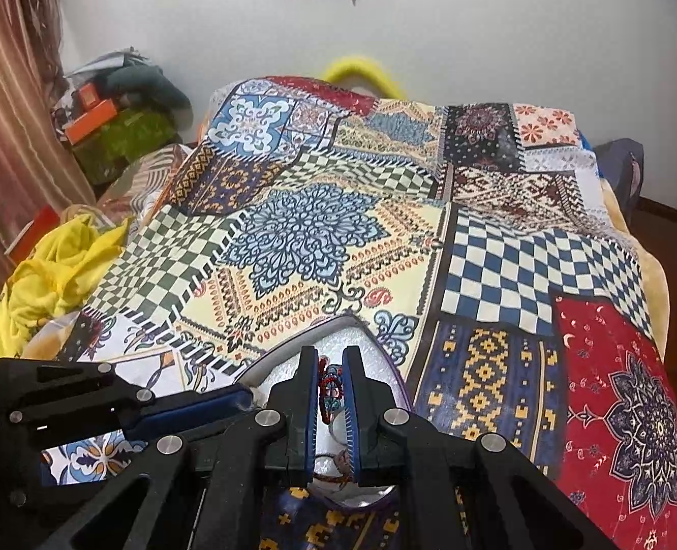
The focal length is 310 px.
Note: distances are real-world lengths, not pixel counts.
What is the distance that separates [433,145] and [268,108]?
0.29 m

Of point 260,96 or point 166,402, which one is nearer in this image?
point 166,402

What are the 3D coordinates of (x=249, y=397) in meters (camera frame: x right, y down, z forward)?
(-0.039, 0.054, 0.126)

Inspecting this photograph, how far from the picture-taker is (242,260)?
0.811ft

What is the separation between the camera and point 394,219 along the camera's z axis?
244 mm

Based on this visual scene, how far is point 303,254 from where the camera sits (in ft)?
0.77

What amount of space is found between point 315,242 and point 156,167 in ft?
3.01

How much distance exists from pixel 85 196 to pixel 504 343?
197.9cm

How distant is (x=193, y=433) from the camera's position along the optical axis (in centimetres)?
10.2

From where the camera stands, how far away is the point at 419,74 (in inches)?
40.03

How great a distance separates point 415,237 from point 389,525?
190 millimetres

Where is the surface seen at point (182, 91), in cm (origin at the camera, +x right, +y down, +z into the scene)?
(-80.2, -96.8, 129.1)

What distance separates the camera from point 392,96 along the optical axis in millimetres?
1114

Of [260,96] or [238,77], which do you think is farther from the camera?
[238,77]

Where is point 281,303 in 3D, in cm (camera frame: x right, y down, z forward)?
(-3.9, 2.0, 21.1)

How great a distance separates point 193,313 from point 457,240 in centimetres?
20.6

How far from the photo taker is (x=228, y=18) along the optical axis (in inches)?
37.90

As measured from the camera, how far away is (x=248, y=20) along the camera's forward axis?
0.97 m

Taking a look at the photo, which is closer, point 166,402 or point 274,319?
point 166,402

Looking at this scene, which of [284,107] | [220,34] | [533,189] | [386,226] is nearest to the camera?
[386,226]

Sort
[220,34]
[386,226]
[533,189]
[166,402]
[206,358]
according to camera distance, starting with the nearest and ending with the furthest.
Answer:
[166,402] < [206,358] < [386,226] < [533,189] < [220,34]

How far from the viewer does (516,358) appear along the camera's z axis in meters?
0.16

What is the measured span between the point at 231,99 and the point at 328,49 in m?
0.82
